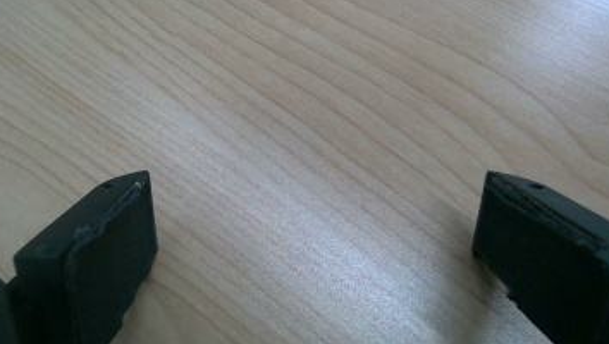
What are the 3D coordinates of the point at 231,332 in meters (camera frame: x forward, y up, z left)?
(0.091, -0.039, 0.018)

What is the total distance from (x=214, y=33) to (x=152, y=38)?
0.075 feet

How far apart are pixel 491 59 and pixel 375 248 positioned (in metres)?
0.084

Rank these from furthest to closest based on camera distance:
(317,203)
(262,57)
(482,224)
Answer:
(262,57), (317,203), (482,224)

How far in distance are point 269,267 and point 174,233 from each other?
2.8cm

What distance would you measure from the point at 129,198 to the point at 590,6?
180 mm

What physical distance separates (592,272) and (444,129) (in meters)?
0.068

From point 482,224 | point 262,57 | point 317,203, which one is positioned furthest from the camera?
point 262,57

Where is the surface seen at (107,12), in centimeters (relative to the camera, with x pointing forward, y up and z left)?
(14.0, 6.2, 7.7)

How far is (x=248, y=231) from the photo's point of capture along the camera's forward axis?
0.336 ft

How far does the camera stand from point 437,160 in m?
0.116

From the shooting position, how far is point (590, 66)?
0.136 m

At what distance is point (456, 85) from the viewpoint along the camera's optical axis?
0.130 metres

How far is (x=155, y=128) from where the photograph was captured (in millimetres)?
116

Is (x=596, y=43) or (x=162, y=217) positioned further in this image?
(x=596, y=43)

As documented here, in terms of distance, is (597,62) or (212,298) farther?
(597,62)

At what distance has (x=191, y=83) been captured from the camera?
0.125m

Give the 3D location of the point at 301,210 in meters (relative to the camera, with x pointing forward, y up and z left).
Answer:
(0.106, -0.011, 0.001)

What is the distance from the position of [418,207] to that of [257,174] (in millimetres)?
47

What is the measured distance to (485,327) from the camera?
0.095m

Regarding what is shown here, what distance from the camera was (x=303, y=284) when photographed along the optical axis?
0.317 ft

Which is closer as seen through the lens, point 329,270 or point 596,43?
point 329,270

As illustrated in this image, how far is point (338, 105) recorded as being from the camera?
123 millimetres
